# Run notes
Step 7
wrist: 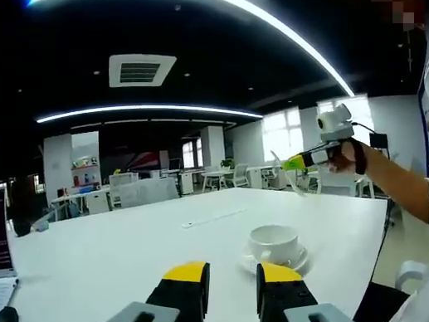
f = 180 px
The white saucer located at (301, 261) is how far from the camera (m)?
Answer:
0.26
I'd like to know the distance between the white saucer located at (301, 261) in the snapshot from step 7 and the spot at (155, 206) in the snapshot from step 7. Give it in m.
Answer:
0.92
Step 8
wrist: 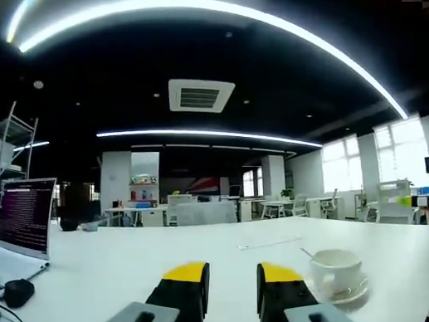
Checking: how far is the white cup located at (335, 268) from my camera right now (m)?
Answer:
0.18
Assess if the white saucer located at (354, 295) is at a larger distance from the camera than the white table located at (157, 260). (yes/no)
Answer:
no
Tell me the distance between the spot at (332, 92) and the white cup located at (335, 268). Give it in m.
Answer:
3.33
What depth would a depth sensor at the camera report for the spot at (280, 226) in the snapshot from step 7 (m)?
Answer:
0.34
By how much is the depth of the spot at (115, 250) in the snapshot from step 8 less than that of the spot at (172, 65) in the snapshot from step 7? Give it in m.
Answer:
1.78
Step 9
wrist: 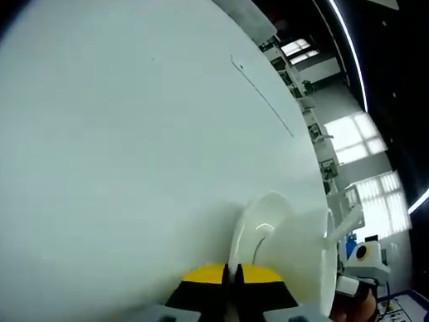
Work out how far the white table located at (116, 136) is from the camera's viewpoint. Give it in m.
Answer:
0.10
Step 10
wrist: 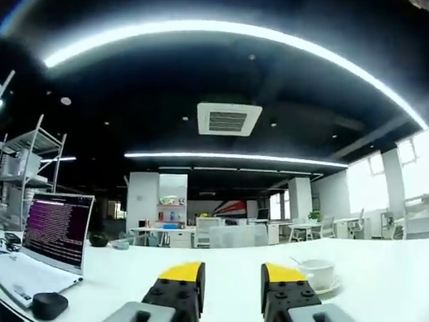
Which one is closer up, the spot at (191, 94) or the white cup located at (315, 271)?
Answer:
white cup located at (315, 271)
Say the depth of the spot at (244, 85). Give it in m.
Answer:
2.25
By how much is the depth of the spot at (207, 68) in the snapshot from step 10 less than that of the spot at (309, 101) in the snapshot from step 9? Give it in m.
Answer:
1.26
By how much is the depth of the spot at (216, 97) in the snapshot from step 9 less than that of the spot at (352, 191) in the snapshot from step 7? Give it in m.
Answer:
1.20
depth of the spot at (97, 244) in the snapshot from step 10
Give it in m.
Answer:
0.79
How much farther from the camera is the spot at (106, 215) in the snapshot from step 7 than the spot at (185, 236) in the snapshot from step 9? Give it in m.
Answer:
0.72
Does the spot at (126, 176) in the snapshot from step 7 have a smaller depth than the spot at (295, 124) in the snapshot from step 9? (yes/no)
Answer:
no
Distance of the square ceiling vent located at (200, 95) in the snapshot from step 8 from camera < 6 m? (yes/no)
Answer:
yes
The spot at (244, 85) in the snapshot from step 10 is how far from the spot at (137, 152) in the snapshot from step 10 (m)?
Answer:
3.05
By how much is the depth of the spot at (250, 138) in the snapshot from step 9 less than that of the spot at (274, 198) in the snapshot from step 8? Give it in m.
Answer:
4.65
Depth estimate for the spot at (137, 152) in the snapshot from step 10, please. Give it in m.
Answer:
4.09
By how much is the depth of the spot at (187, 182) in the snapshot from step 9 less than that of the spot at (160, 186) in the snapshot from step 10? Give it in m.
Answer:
4.08
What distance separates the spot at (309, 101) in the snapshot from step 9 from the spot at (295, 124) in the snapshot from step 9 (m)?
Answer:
3.32
